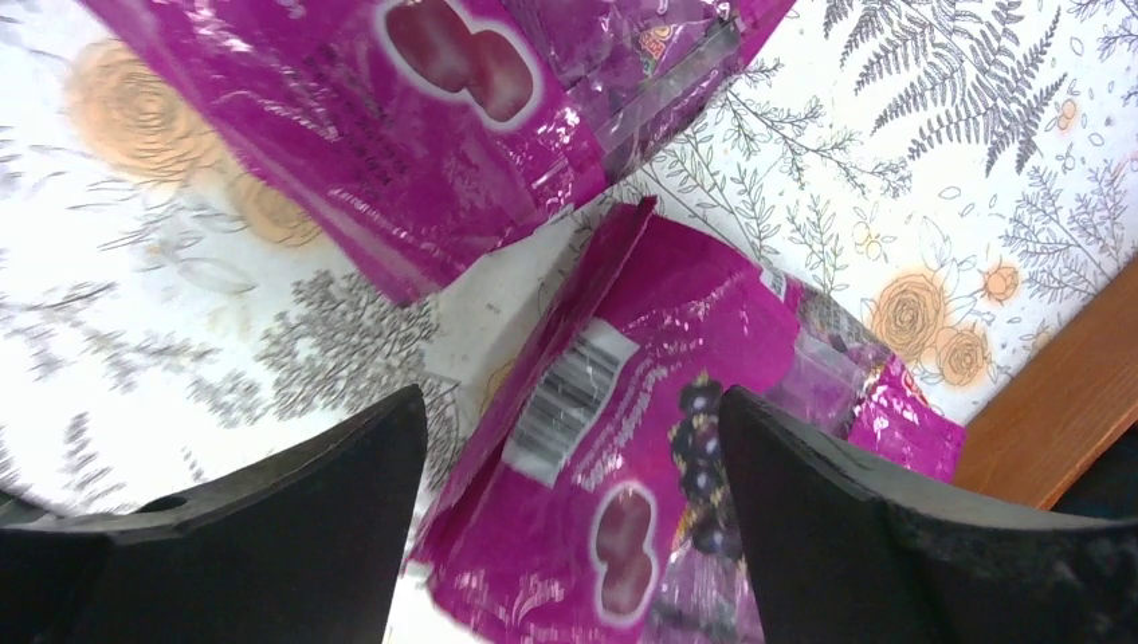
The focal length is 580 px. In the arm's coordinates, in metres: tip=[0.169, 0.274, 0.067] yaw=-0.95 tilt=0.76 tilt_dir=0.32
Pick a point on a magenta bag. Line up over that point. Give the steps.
Magenta bag: pixel (579, 546)
Going straight down, the gripper lands at: (565, 393)
Offset right in the picture ≈ 0.004 m
Offset up in the picture ≈ -0.045 m
Picture right, in the arm's axes = (cos(yaw), sin(yaw)) = (cos(-0.95), sin(-0.95)) = (0.582, -0.813)
Picture up, in the arm's axes = (-sin(yaw), cos(yaw)) = (0.813, 0.582)
Move = offset right · picture right + offset up · picture up = 0.004 · (0.582, -0.813) + (-0.045) · (0.813, 0.582) = (-0.034, -0.029) m
Goal = tip + move = (0.169, 0.274) + (-0.034, -0.029) = (0.135, 0.245) m
Distance to move = √((-0.034)² + (-0.029)²) = 0.045 m
Lined up before the move (within 0.02 m)? 0.045 ≥ 0.02, so no
